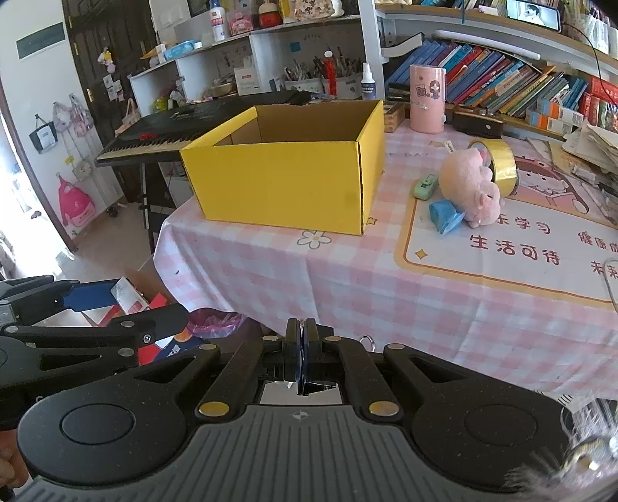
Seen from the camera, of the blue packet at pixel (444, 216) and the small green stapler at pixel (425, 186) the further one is the small green stapler.
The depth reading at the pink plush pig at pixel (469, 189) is 30 cm.
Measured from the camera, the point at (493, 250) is 29 cm away.
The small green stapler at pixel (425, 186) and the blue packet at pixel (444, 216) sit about 8 cm from each other.
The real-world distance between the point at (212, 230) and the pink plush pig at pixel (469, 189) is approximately 35 cm.
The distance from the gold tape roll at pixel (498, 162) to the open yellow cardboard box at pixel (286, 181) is 29 cm.
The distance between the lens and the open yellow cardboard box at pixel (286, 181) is 32 cm.
